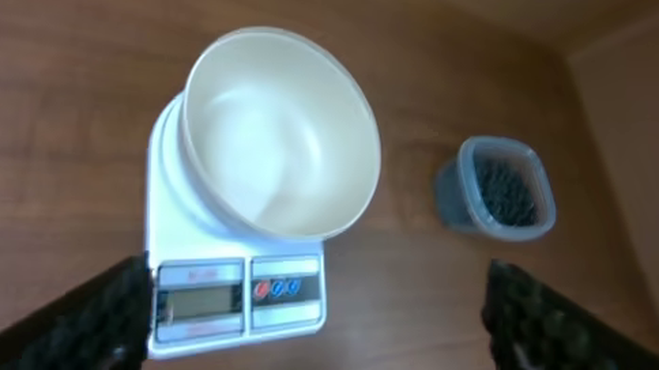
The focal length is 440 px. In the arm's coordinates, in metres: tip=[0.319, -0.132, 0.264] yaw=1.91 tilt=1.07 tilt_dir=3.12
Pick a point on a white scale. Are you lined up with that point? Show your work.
White scale: pixel (240, 289)
Going straight down, the gripper lands at: (100, 338)
Offset right in the image ~ 0.090 m
Offset up in the image ~ 0.038 m
Image right, in the arm's axes = (cos(yaw), sin(yaw)) = (cos(1.91), sin(1.91)) = (-0.333, 0.943)
Image up, in the arm's axes = (-sin(yaw), cos(yaw)) = (-0.943, -0.333)
Move = offset right * image right + offset up * image up = 0.090 * (-0.333, 0.943) + 0.038 * (-0.943, -0.333) = (-0.066, 0.072) m
New position = tip + move = (0.319, -0.132) + (-0.066, 0.072) = (0.253, -0.060) m
Distance to move = sqrt((-0.066)**2 + 0.072**2) = 0.098 m
Lined up (within 0.02 m)? 0.098 >= 0.02, so no
